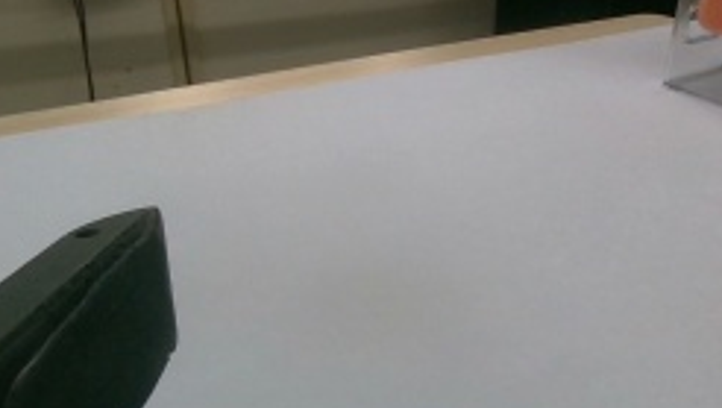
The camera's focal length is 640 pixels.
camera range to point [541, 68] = 19 in
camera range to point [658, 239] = 11 in
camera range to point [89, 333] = 3 in
